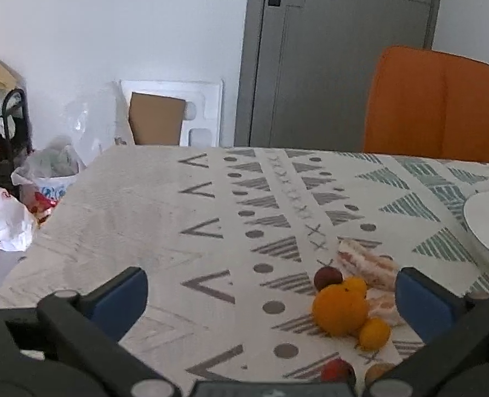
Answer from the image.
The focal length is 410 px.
The estimated depth of the surface at (246, 369) from the camera is 270mm.
Seen from the camera, the dark red fruit near (328, 277) lies at a depth of 343mm.
The estimated depth of the surface at (407, 75) from the camera is 824mm.
The vector from the dark red fruit near (328, 277) to the surface at (407, 75) has a length of 656mm.
The distance from the surface at (12, 136) to the surface at (246, 369) is 1713mm.
Along the camera's viewing axis, the surface at (160, 315) is 305mm out.
